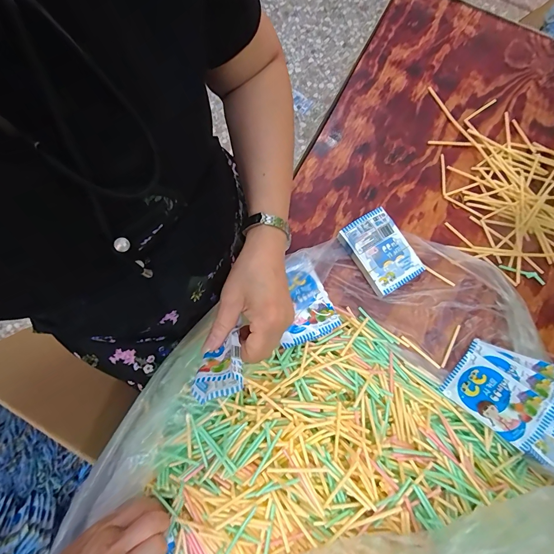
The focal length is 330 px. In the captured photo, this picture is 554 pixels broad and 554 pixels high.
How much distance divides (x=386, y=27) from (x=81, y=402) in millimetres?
776

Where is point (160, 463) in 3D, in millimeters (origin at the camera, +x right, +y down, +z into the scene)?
(-131, 209, 370)

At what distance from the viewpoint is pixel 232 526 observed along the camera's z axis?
335mm

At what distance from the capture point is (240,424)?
361mm

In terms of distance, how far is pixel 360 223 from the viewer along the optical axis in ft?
1.468

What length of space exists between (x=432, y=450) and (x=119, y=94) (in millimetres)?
442

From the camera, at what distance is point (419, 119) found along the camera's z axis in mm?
513

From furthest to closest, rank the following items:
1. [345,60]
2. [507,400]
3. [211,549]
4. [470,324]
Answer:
[345,60] → [470,324] → [507,400] → [211,549]

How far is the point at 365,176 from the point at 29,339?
0.571m

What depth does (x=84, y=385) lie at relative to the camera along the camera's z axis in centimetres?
51.3

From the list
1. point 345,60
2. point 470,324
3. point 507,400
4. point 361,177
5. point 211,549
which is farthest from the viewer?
point 345,60

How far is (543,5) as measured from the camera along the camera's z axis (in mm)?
1292

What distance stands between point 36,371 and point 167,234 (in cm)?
35.7

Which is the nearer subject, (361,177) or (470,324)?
(470,324)

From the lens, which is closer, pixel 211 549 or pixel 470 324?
pixel 211 549

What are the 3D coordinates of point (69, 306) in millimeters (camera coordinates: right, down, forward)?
(-200, 28, 318)

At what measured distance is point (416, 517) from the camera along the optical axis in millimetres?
334

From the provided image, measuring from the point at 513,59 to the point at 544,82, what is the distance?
0.210 feet

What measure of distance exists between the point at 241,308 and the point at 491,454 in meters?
0.342

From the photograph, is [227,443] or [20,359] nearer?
[227,443]

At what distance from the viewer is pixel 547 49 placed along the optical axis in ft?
1.742

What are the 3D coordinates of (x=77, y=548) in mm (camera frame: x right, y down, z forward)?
(-189, 258, 313)

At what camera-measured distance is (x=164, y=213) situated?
0.848 feet
